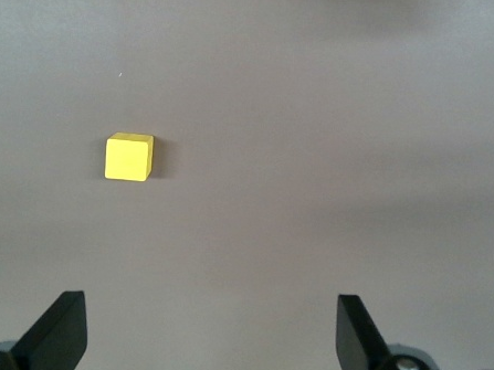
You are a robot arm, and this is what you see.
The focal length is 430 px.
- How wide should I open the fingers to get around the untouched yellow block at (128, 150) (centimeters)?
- 5.4 centimeters.
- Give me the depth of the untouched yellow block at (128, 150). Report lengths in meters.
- 0.518 meters.
